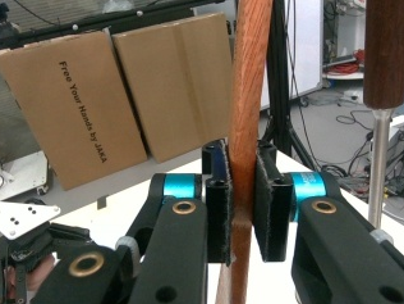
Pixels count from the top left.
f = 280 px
**Question:** What's nearer the camera in this picture, the spot at (293, 199) or the spot at (354, 36)?
**Answer:** I'd say the spot at (293, 199).

**Question:** Pick the nearer of the spot at (220, 125) and the spot at (55, 171).
**Answer:** The spot at (55, 171) is the nearer one.

**Question:** What's the camera depth reading for the spot at (41, 155)?
**Answer:** The spot at (41, 155) sits about 2.45 m away.

**Question:** Need depth of the spot at (180, 94) from the camera.
**Answer:** 1.96 m or so.

